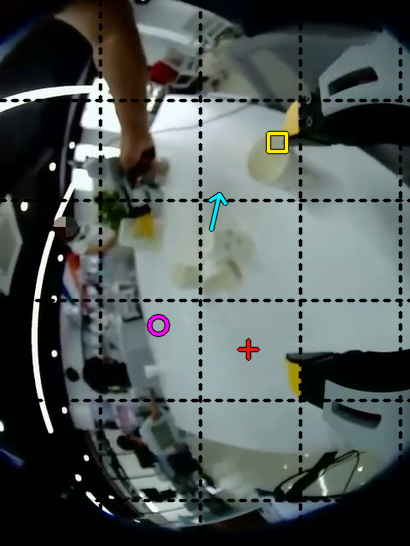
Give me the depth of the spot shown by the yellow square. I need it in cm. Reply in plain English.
I'd say 20.3 centimetres.
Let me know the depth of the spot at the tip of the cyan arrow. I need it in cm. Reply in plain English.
The spot at the tip of the cyan arrow sits about 47.8 centimetres away.
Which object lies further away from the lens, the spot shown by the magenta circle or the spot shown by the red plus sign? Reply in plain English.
The more distant is the spot shown by the magenta circle.
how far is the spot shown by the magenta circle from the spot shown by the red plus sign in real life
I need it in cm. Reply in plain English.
It comes to 65.4 centimetres.
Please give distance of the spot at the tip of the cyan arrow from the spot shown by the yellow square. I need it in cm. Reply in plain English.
Looks like 28.3 centimetres.
